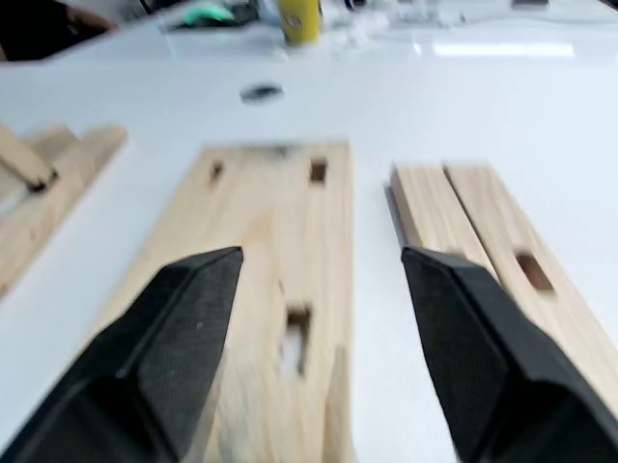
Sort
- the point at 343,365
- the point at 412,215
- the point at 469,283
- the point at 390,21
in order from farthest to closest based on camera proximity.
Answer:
the point at 390,21, the point at 412,215, the point at 343,365, the point at 469,283

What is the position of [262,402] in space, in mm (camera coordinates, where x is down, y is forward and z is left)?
(64, 120, 21)

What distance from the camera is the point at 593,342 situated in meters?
0.13

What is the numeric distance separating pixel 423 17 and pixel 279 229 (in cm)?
62.1

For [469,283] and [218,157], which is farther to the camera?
[218,157]

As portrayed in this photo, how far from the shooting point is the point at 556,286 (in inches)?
6.10

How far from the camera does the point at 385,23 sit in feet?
1.88

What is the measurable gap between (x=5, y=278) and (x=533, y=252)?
0.35m

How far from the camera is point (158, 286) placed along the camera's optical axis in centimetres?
6.6

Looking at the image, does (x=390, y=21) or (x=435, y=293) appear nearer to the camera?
(x=435, y=293)

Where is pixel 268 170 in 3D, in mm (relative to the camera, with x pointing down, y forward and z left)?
(-61, 230, 35)

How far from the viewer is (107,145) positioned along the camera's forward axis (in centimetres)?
30.6

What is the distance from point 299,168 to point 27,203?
0.757 feet

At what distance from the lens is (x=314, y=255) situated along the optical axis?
17.2 cm

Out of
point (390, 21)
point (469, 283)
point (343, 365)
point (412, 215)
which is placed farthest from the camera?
point (390, 21)

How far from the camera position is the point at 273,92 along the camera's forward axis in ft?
1.30

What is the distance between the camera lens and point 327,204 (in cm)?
20.0

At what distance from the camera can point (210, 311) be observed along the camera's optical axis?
78 millimetres

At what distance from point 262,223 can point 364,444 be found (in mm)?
132

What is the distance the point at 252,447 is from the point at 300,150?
205 millimetres

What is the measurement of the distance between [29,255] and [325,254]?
0.23m

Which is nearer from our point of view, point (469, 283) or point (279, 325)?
point (469, 283)

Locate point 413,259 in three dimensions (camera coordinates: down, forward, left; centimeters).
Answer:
(0.4, 9.2, -3.2)
